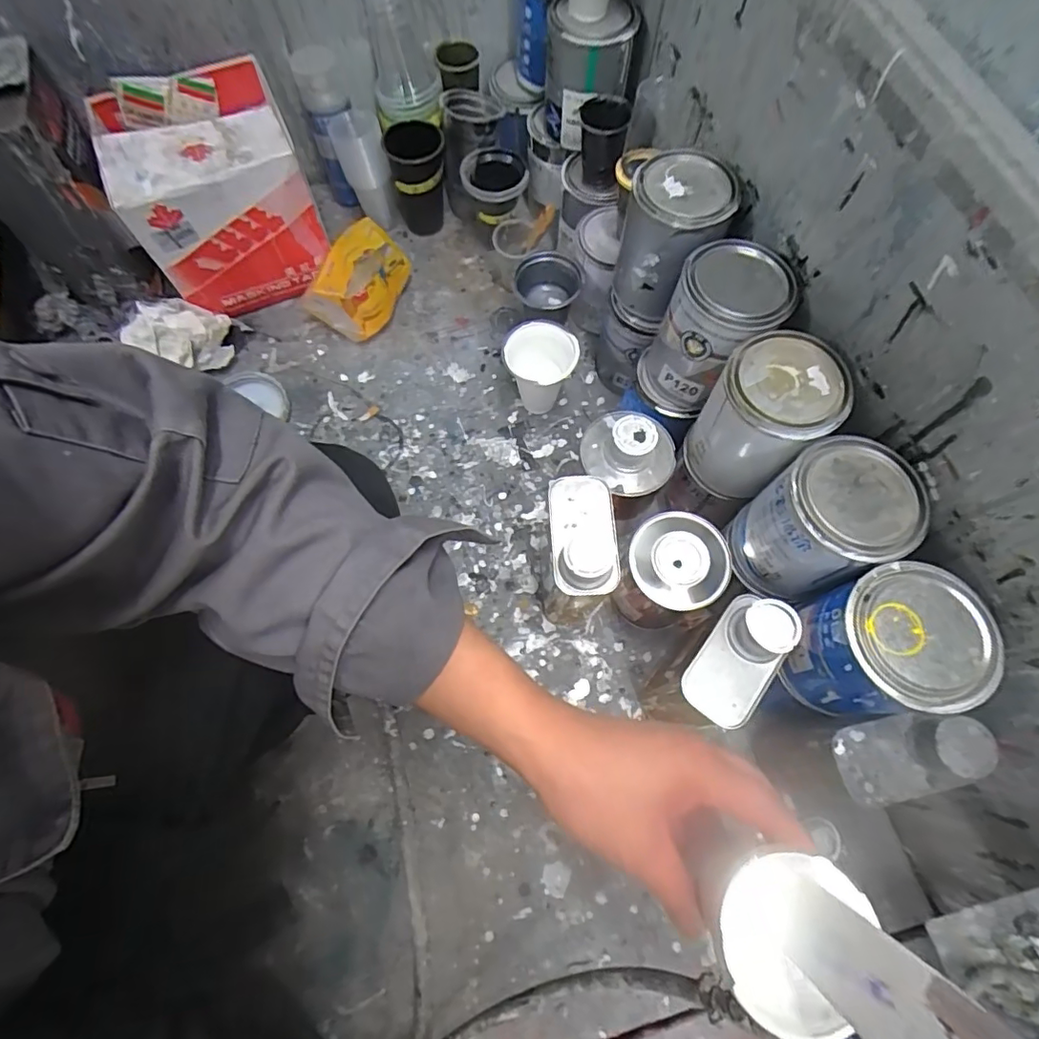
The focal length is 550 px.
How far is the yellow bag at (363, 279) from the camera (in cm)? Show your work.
Endpoints: (387, 232), (329, 327)
Real size: about 16.0 cm
Size in the image = sqrt((387 - 329)^2 + (327 - 232)^2) = 111 px
Depth = focal length * real size / size in the image = 550 * 16.0 / 111 = 79.3 cm
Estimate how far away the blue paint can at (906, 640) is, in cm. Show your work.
Endpoints: (781, 667), (1006, 667)
Real size: about 19.0 cm
Size in the image = 1006 - 781 = 225 px
Depth = focal length * real size / size in the image = 550 * 19.0 / 225 = 46.4 cm
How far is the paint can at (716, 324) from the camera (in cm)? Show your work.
Endpoints: (781, 256), (644, 393)
Real size: about 20.1 cm
Size in the image = sqrt((781 - 644)^2 + (393 - 256)^2) = 194 px
Depth = focal length * real size / size in the image = 550 * 20.1 / 194 = 57.0 cm
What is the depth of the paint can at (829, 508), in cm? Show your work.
Endpoints: (731, 560), (922, 484)
Real size: about 18.7 cm
Size in the image = sqrt((922 - 731)^2 + (560 - 484)^2) = 206 px
Depth = focal length * real size / size in the image = 550 * 18.7 / 206 = 49.9 cm
